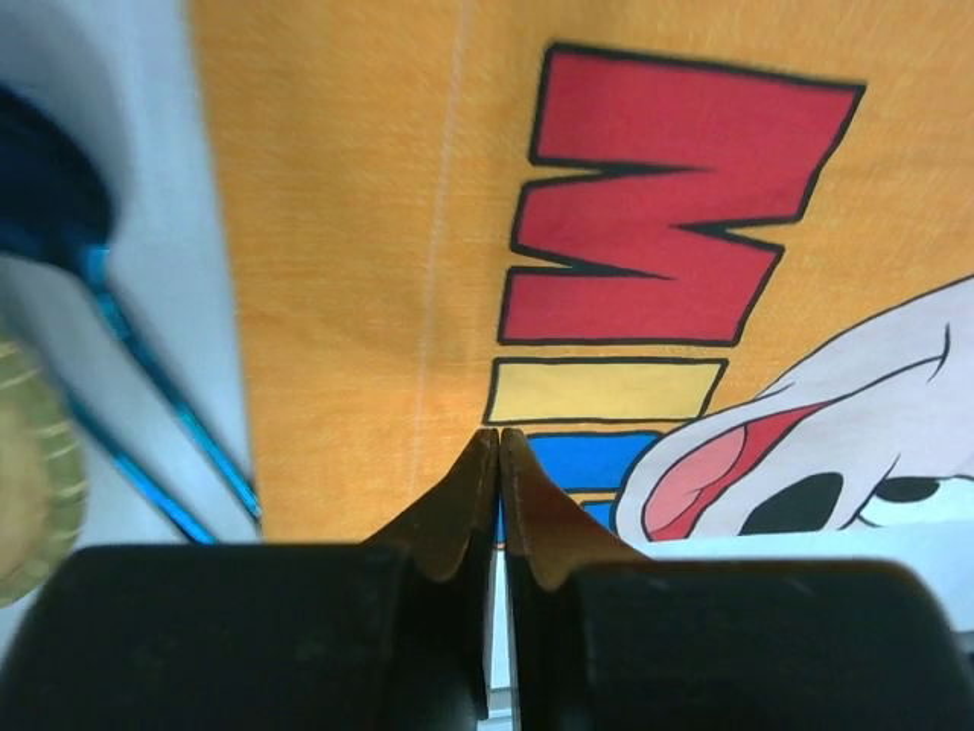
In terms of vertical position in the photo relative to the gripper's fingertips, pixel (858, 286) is further up.
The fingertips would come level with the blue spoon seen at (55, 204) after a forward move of 2.0 cm.
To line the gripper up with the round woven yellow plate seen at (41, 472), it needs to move 11.1 cm to the left.
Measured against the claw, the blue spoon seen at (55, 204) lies left.
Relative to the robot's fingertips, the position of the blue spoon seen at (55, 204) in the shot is higher.
